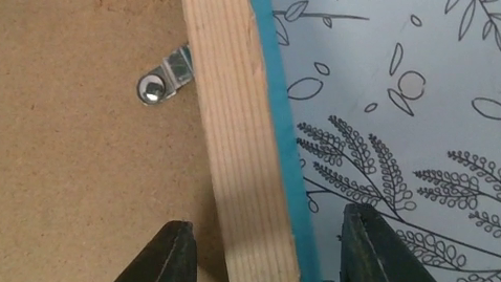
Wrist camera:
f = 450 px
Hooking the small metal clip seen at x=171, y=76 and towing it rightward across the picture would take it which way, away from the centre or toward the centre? toward the centre
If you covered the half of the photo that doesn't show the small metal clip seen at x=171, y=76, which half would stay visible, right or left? left
